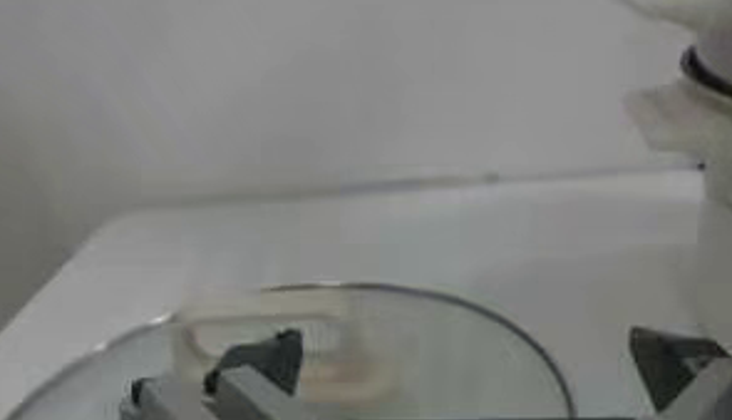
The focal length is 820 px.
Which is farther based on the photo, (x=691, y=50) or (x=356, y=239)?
(x=356, y=239)

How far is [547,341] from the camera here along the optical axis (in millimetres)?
454

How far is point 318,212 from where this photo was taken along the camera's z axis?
67.3 centimetres

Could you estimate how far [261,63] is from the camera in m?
0.675

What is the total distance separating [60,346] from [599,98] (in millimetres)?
444

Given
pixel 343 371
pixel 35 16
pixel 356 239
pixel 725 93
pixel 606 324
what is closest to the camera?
pixel 725 93

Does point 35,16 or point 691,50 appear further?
point 35,16

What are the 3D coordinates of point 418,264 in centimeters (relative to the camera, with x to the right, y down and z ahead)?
(3.7, 3.7, 56.4)

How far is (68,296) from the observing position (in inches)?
22.62

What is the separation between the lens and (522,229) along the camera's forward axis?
599 millimetres

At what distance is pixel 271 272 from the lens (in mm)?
576

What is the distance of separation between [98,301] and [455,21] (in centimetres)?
34.1

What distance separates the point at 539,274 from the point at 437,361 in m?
0.122

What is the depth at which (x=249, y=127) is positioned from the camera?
69.6cm

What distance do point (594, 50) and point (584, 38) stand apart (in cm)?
1.4

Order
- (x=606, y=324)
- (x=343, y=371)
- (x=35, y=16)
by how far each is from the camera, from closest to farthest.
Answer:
(x=343, y=371), (x=606, y=324), (x=35, y=16)

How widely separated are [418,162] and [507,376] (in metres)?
0.304

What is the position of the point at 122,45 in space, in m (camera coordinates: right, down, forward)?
(-0.199, -0.135, 0.678)

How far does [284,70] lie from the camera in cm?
67.7

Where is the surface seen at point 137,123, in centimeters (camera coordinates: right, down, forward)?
(-19.1, -7.4, 70.1)

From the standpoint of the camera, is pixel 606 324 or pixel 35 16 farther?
pixel 35 16

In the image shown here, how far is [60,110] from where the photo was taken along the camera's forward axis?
2.303ft

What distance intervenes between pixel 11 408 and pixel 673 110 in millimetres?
375
